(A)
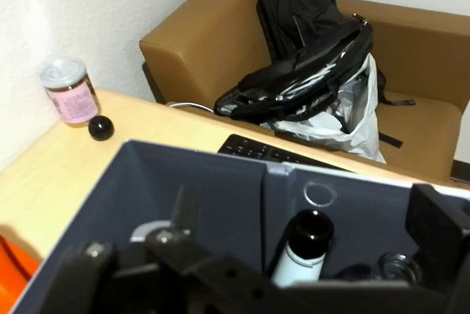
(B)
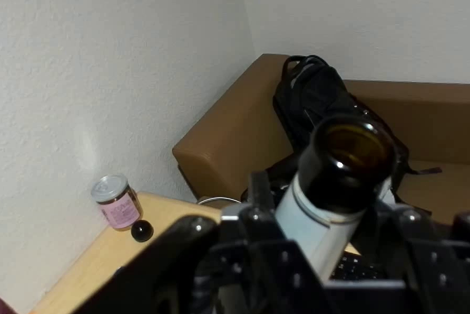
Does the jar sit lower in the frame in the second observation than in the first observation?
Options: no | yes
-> yes
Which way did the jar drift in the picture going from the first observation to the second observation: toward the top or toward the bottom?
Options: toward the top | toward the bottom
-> toward the bottom
